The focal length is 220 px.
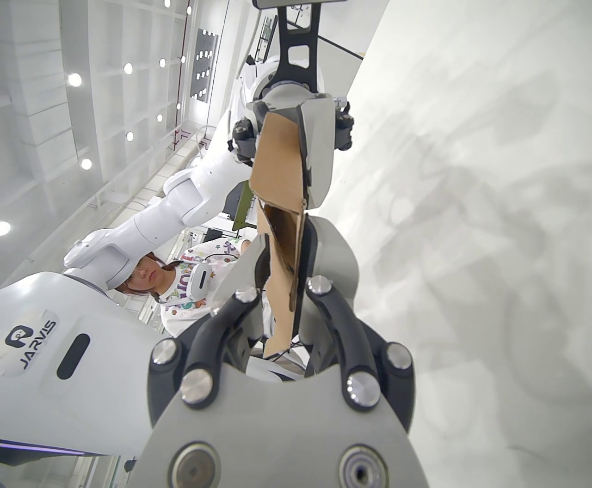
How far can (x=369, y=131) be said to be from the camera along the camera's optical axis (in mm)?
405

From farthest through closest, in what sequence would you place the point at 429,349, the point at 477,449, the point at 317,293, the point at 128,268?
the point at 128,268 → the point at 429,349 → the point at 477,449 → the point at 317,293

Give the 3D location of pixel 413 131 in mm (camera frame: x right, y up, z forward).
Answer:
(164, 131, 292)

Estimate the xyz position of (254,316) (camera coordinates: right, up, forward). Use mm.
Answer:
(-14, -32, 80)

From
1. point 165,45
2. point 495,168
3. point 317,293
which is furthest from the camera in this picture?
point 165,45

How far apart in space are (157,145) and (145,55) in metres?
2.04

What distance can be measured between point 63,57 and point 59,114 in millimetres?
896

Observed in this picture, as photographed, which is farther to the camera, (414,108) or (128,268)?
(128,268)

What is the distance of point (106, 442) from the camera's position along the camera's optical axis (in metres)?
0.30

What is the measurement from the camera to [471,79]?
21.6cm

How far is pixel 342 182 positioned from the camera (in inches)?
18.69

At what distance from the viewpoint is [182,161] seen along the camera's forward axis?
242.36 inches

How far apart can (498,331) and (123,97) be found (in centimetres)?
614.6

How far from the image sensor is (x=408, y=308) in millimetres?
240

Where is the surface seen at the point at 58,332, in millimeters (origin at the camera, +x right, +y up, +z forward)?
(-352, -157, 299)

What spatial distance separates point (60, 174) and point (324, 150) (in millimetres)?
5426

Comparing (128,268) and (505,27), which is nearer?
(505,27)

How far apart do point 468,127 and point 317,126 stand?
7.67 inches

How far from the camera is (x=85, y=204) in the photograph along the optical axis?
415.7 centimetres

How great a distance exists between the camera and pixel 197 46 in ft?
16.72

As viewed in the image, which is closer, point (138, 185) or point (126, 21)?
point (126, 21)

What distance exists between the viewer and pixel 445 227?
218 millimetres

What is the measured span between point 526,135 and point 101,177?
609.6 centimetres
